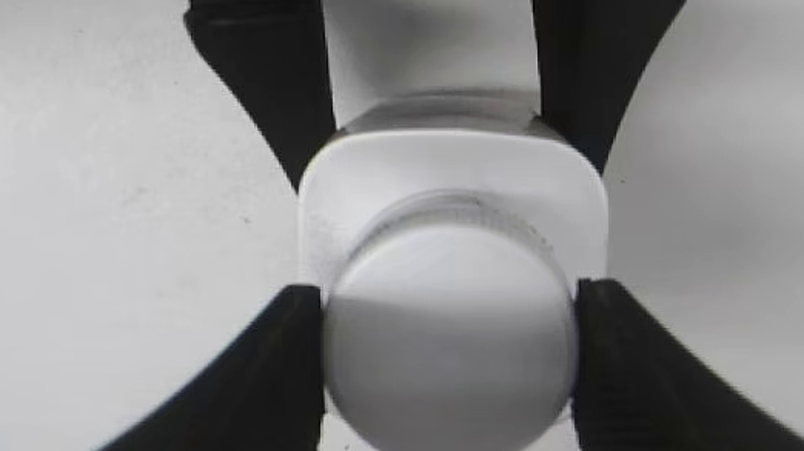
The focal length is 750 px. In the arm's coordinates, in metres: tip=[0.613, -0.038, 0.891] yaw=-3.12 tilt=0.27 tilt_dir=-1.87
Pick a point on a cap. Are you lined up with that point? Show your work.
Cap: pixel (447, 302)
Spot straight below the gripper: (450, 339)
Error right in the picture: about -0.003 m
Error up in the picture: about 0.012 m
Picture right, in the arm's axes = (cos(yaw), sin(yaw)) = (cos(-3.12), sin(-3.12)) = (-1.000, -0.022)
Picture up, in the arm's axes = (-sin(yaw), cos(yaw)) = (0.022, -1.000)
Move = error right * picture right + error up * picture up = -0.003 * (-1.000, -0.022) + 0.012 * (0.022, -1.000) = (0.003, -0.012) m
Target = tip + move = (0.613, -0.038) + (0.003, -0.012) = (0.616, -0.050) m
Distance to move = sqrt(0.003^2 + (-0.012)^2) = 0.012 m
Lined up (within 0.02 m)? 0.012 < 0.02, so yes
